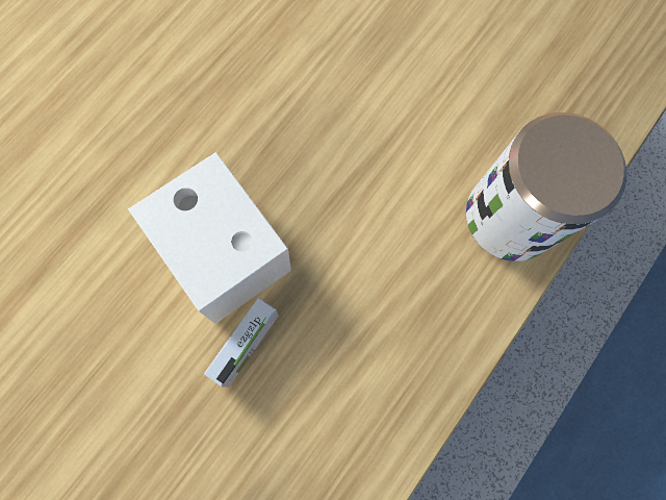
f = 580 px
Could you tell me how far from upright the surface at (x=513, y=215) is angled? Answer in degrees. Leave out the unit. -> 0
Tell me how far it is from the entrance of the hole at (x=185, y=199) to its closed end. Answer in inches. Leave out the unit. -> 0.6
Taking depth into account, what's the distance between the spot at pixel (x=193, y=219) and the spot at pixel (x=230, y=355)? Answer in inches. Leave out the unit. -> 3.7
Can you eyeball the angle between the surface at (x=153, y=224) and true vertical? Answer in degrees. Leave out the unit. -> 90
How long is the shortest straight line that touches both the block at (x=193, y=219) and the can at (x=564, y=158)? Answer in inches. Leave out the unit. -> 5.6
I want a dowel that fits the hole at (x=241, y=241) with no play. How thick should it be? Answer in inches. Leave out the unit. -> 0.5
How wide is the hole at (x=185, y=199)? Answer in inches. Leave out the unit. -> 0.6
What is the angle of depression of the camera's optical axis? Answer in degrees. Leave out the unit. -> 76
